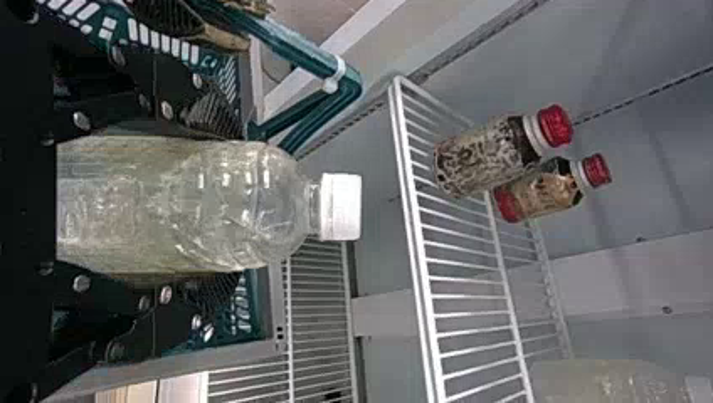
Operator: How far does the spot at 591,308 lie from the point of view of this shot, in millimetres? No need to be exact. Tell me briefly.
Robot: 514 mm, roughly.
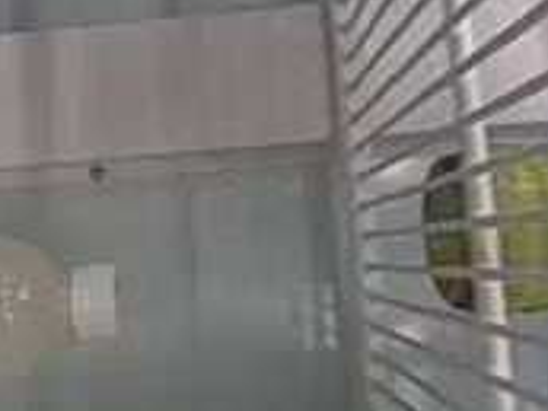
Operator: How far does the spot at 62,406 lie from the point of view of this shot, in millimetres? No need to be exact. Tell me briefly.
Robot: 417 mm, roughly.
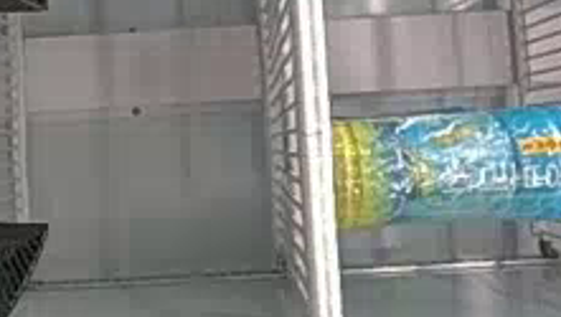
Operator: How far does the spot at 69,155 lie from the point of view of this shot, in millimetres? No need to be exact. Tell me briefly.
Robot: 618 mm, roughly.
